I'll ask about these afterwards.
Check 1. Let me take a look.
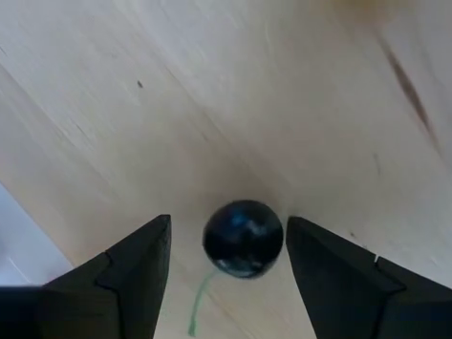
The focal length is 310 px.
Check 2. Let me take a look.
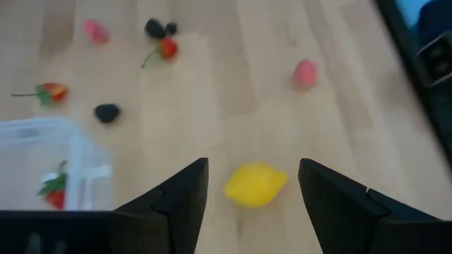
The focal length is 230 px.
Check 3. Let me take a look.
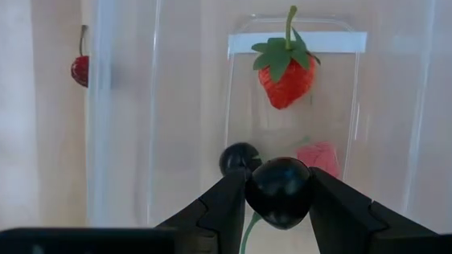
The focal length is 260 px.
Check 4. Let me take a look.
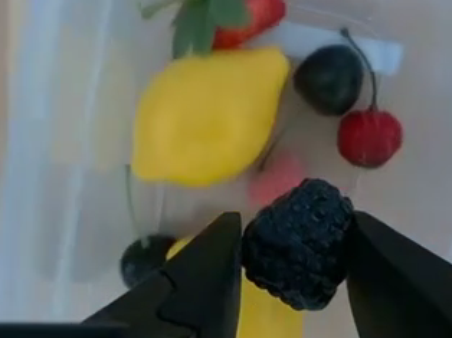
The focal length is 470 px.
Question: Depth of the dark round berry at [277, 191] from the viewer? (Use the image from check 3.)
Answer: The depth is 87 millimetres.

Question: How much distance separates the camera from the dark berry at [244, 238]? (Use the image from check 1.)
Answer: Roughly 89 millimetres from the viewpoint.

